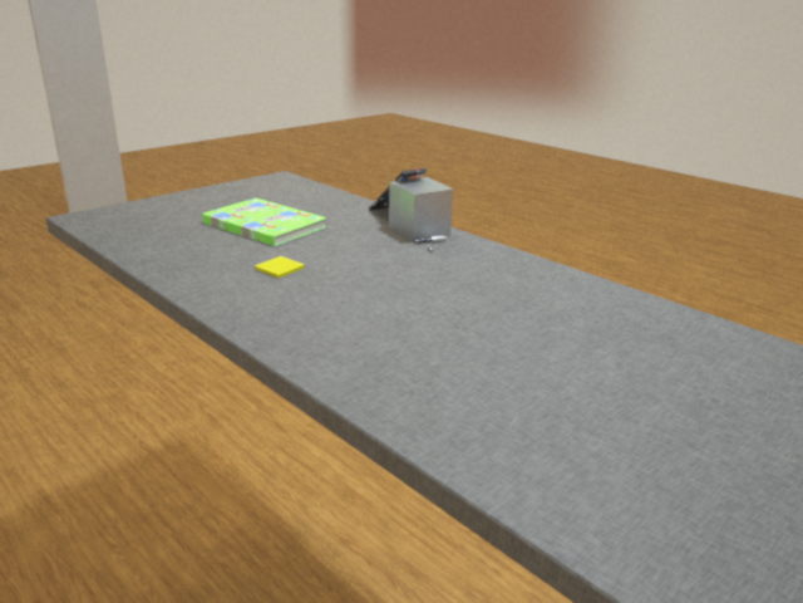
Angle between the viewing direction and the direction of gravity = 65 degrees
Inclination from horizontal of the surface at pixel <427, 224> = 90 degrees
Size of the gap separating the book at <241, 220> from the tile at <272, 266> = 6 centimeters
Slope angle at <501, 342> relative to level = 0 degrees
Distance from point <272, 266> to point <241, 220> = 20 centimeters
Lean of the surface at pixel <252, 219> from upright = 90 degrees
